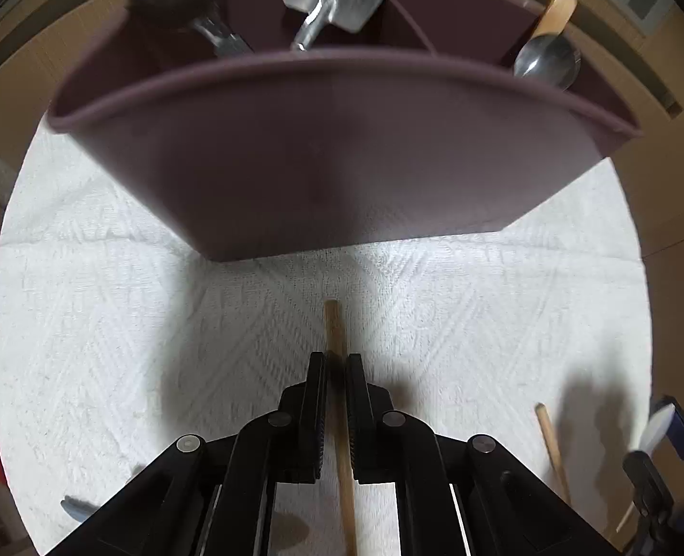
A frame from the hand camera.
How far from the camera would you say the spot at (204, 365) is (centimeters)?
approximately 12.0 cm

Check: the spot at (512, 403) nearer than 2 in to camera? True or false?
false

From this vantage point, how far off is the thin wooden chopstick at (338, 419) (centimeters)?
approximately 11.9 cm

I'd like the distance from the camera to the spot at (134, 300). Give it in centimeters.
approximately 12.1 cm

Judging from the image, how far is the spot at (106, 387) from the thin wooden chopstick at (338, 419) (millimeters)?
approximately 122 mm

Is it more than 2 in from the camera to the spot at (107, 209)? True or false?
true

